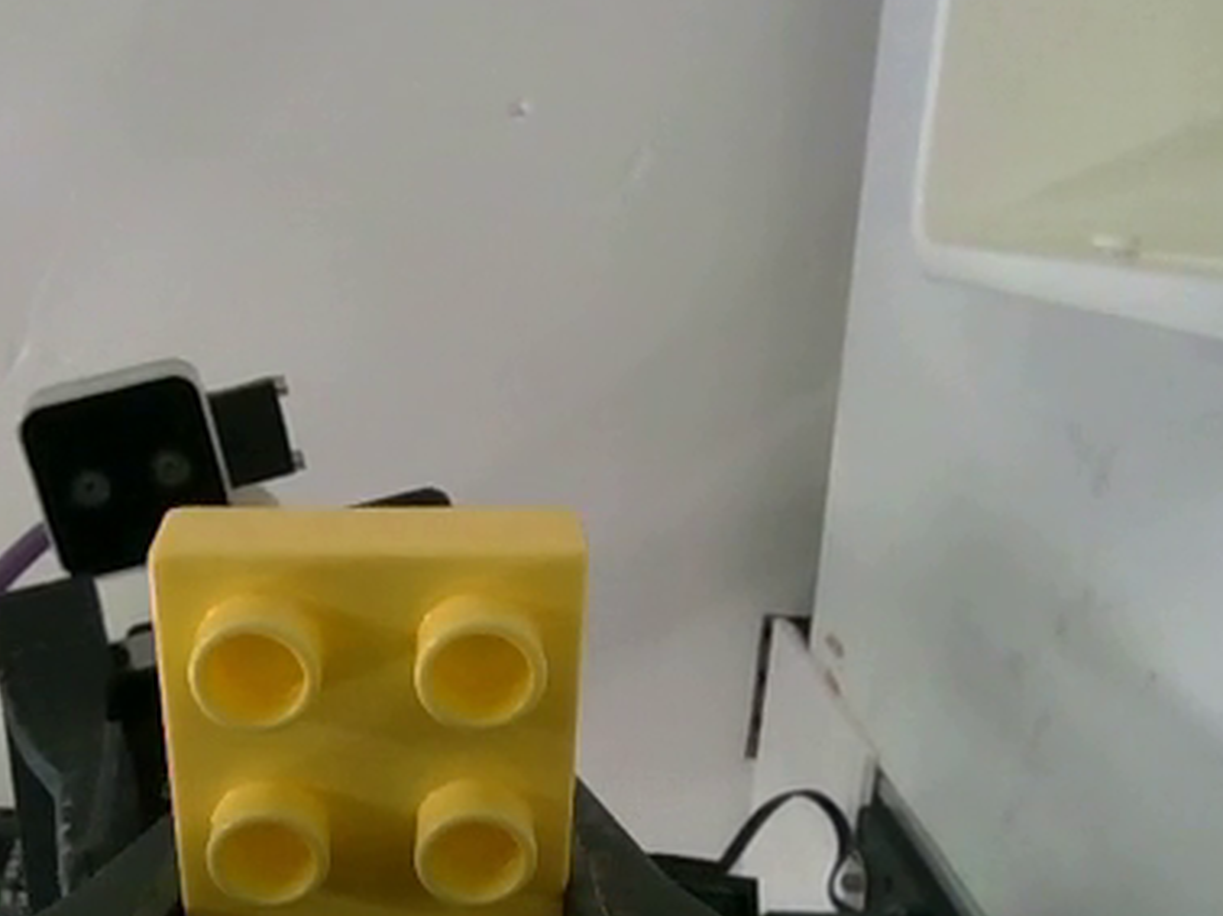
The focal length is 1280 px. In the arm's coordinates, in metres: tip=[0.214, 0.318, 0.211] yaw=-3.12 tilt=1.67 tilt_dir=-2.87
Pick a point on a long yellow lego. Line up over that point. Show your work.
Long yellow lego: pixel (370, 768)
Where the gripper would land: right of the image
Error right in the image ≈ -0.013 m
Error up in the image ≈ -0.046 m
Image right, in the arm's axes = (cos(yaw), sin(yaw)) = (cos(-3.12), sin(-3.12)) = (-1.000, -0.022)
Image up, in the arm's axes = (-sin(yaw), cos(yaw)) = (0.022, -1.000)
Move = error right * image right + error up * image up = -0.013 * (-1.000, -0.022) + (-0.046) * (0.022, -1.000) = (0.012, 0.046) m
Goal = tip + move = (0.214, 0.318) + (0.012, 0.046) = (0.226, 0.364) m
Distance to move = sqrt(0.012^2 + 0.046^2) = 0.048 m
Lined up to begin with (within 0.02 m)? 0.048 >= 0.02, so no
